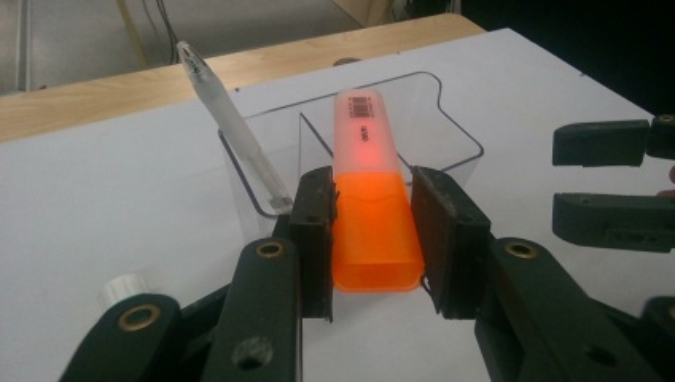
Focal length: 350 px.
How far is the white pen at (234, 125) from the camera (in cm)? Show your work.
Real size ≈ 1.2 cm
Endpoints: (221, 134), (244, 120)
Apparent size = √((244 - 221)² + (134 - 120)²) = 27 px
Distance from the camera = focal length × real size / apparent size = 350 × 1.2 / 27 = 15.6 cm
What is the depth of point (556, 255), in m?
0.253
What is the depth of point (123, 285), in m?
0.186
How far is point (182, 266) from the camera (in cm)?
22.2
